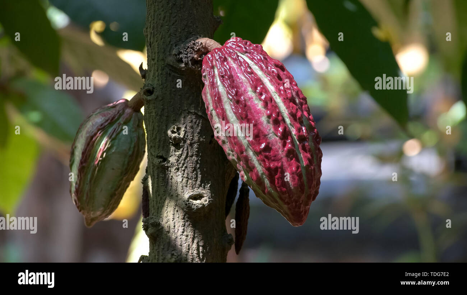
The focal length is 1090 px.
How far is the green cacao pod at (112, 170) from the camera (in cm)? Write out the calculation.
Edges: (141, 112), (85, 224)
Physical size ≈ 10.2 cm
Size in the image = √((141 - 85)² + (224 - 112)²) = 125 px
Distance from the camera = focal length · physical size / size in the image = 1090 · 10.2 / 125 = 88.9 cm
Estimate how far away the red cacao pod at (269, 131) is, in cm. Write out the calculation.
Edges: (205, 54), (305, 221)
Physical size ≈ 14.3 cm
Size in the image = √((305 - 205)² + (221 - 54)²) = 195 px
Distance from the camera = focal length · physical size / size in the image = 1090 · 14.3 / 195 = 79.9 cm
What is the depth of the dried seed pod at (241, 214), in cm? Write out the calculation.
Edges: (242, 182), (241, 248)
Physical size ≈ 5.2 cm
Size in the image = √((242 - 241)² + (248 - 182)²) = 66 px
Distance from the camera = focal length · physical size / size in the image = 1090 · 5.2 / 66 = 85.9 cm
